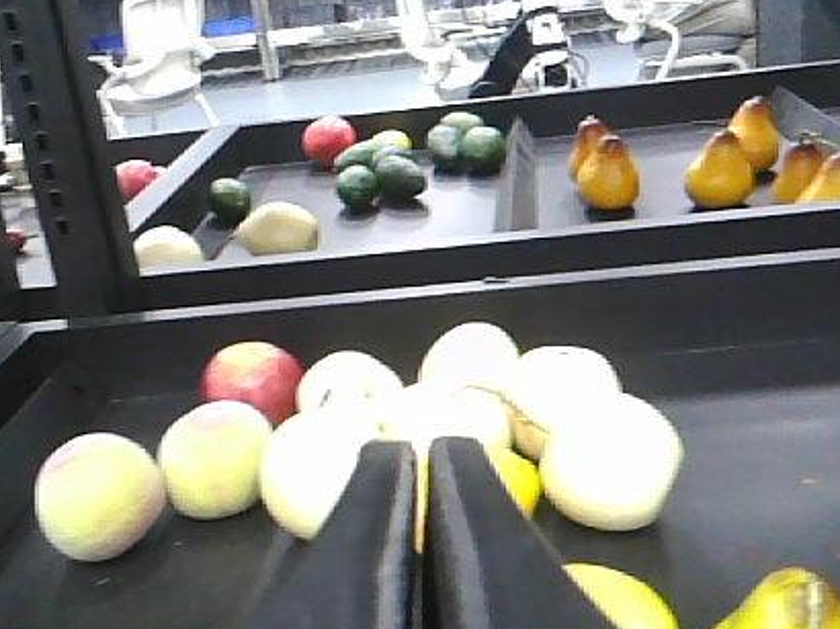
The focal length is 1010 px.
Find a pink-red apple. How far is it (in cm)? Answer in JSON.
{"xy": [328, 136], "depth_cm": 155.0}
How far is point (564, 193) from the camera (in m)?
1.30
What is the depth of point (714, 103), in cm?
157.2
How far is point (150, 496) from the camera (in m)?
0.65
